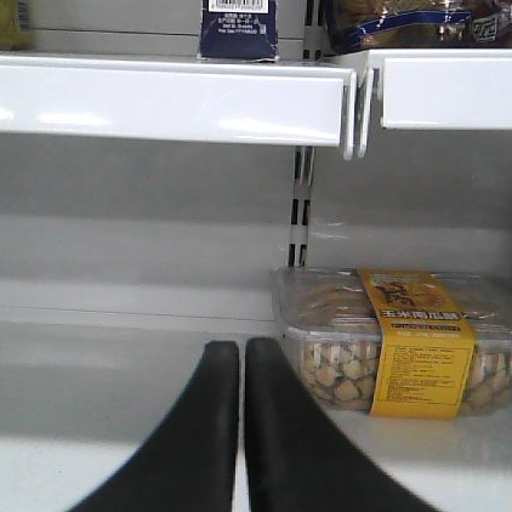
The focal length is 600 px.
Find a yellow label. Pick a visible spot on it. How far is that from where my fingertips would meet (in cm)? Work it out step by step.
Where the fingertips would meet: pixel (241, 383), depth ≈ 12.0 cm
Yellow label: pixel (428, 341), depth ≈ 48.0 cm
Ahead = object depth - fingertip depth = 48.0 - 12.0 = 36.0 cm
Right of the fingertips ≈ 15.0 cm
Down from the fingertips ≈ 5.6 cm
Distance = √(ahead² + right² + down²) = √(36.0² + 15.0² + 5.6²) = 39.4 cm
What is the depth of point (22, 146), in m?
0.625
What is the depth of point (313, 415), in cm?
8.8
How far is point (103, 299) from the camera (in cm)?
66.7
